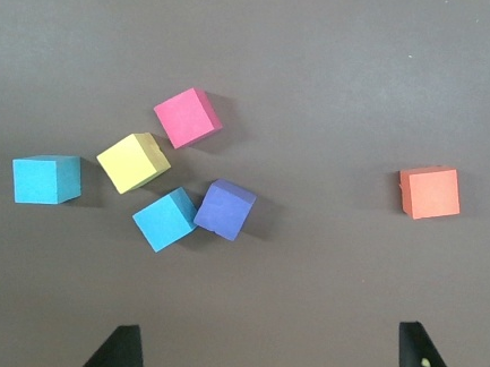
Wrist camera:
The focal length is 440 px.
Where is the purple block located at (225, 207) left-right relative to the gripper fingers, and how far?
Answer:
3.3 inches to the left, more or less.
I need the approach-axis distance from the fingertips to the orange block located at (429, 189).
Answer:
Approximately 15.7 inches.
Along the line the hand is pointing, how far ahead of the fingertips does the purple block located at (225, 207) lie?
Answer:
About 16.3 inches.
If the gripper were to line up with the orange block located at (429, 189), would it shift left or right?
Answer:
Right, no doubt.
